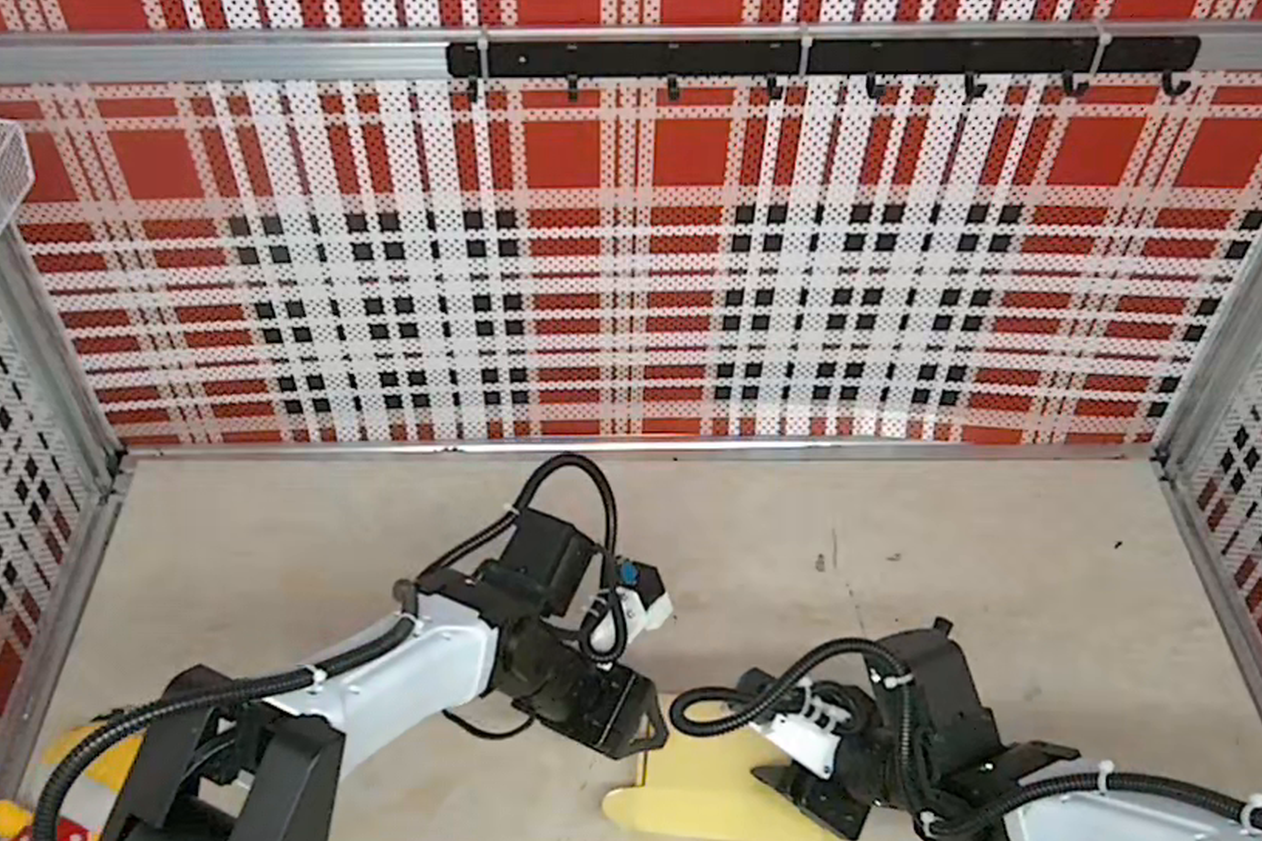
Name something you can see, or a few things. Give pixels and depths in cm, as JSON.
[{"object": "black hook rail", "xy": [472, 65], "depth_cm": 89.5}]
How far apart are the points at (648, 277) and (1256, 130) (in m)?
0.547
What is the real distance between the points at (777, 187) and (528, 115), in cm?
23.7
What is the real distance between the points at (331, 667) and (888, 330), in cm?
79.0
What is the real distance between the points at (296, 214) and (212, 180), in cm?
7.7
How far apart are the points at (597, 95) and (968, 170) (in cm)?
34.7
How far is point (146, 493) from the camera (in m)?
1.214
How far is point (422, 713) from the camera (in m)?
0.661
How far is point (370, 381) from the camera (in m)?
1.229
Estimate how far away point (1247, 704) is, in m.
1.039
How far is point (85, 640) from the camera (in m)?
1.091
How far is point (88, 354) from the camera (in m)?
1.171
